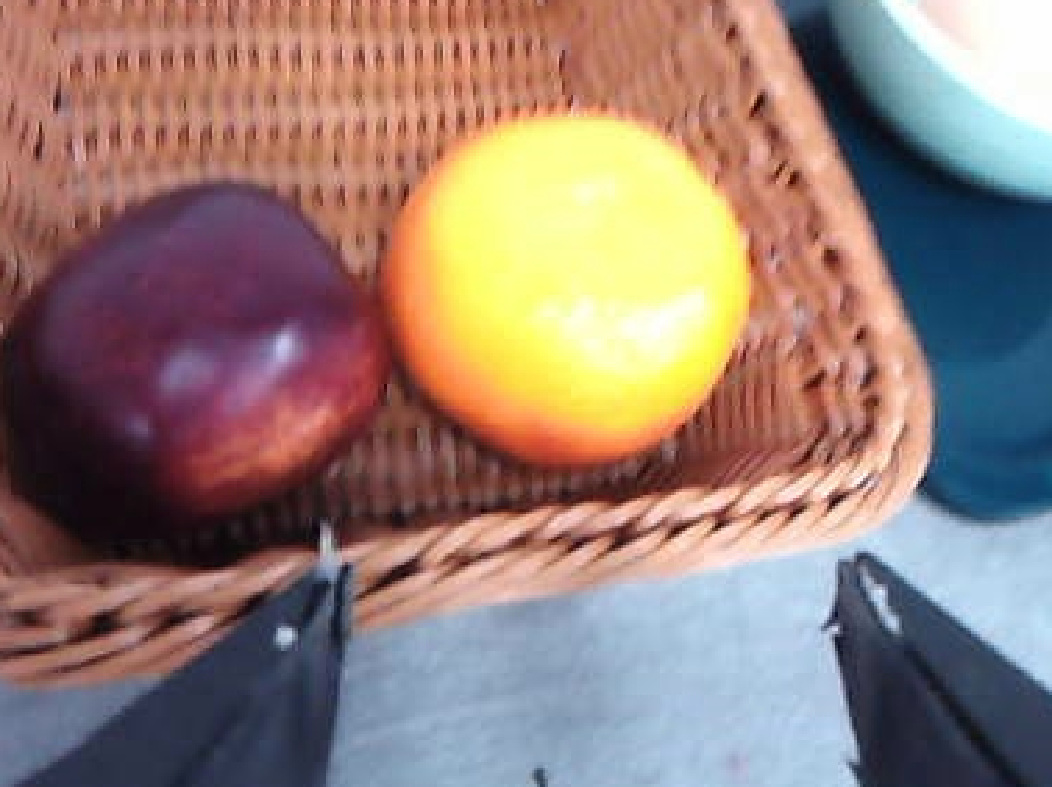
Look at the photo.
Prompt: The orange at <566, 265> width?
A) 7.3 cm
B) 14.4 cm
C) 10.2 cm
D) 5.2 cm
Response: A

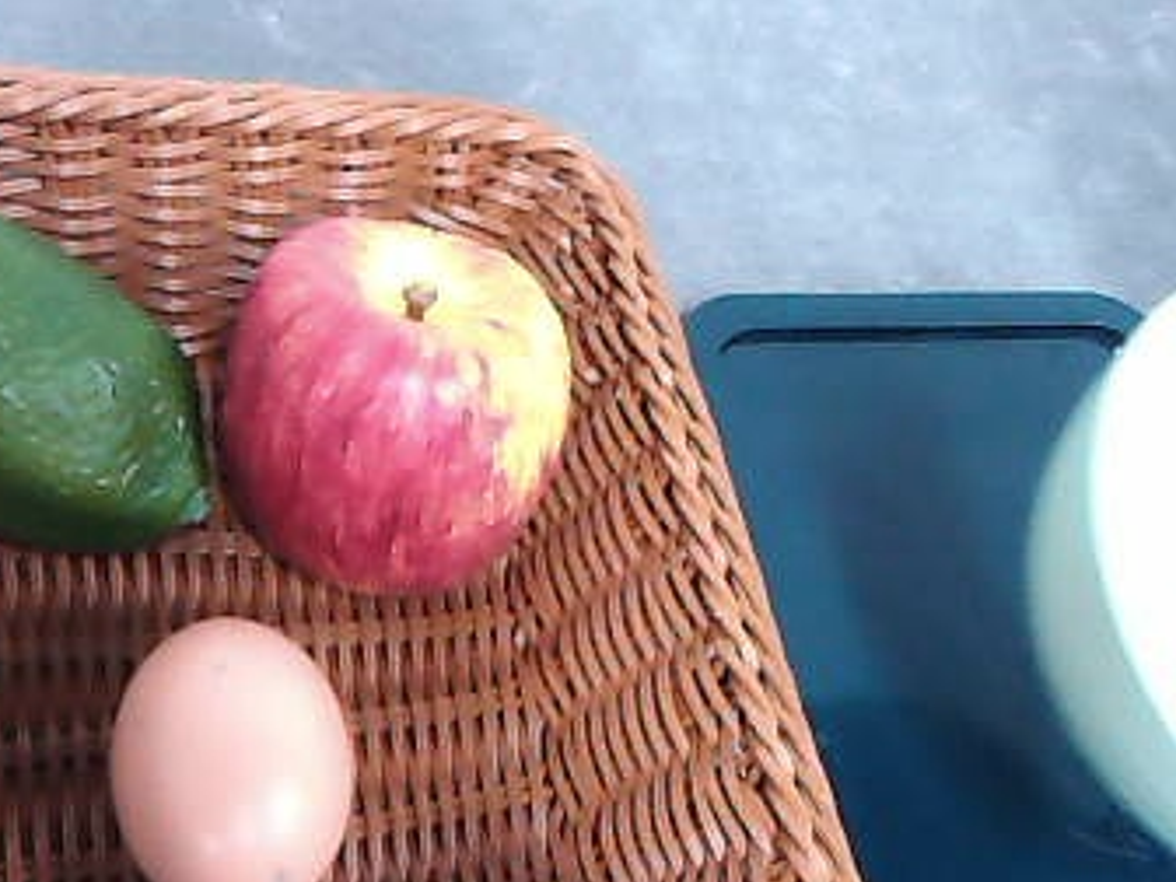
Prompt: The apple at <397, 397> width?
A) 6.6 cm
B) 11.9 cm
Response: A

